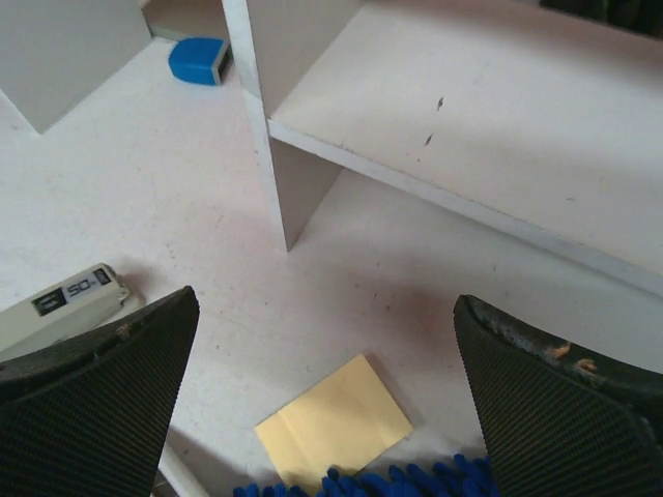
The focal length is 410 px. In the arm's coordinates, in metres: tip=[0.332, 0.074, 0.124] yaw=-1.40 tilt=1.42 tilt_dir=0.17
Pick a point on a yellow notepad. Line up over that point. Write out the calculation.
Yellow notepad: at (346, 419)
Spot straight below the gripper: (326, 376)
Offset right in the picture: about 0.012 m
Offset up in the picture: about -0.023 m
Picture right, in the arm's axes = (cos(yaw), sin(yaw)) = (cos(-1.40), sin(-1.40)) = (0.170, -0.985)
Picture up, in the arm's axes = (-sin(yaw), cos(yaw)) = (0.985, 0.170)
Move = offset right * picture right + offset up * picture up = 0.012 * (0.170, -0.985) + (-0.023) * (0.985, 0.170) = (-0.021, -0.016) m
Goal = tip + move = (0.332, 0.074) + (-0.021, -0.016) = (0.311, 0.058) m
Length of the move = sqrt((-0.021)^2 + (-0.016)^2) = 0.026 m
Lined up already (within 0.02 m)? 0.026 >= 0.02, so no
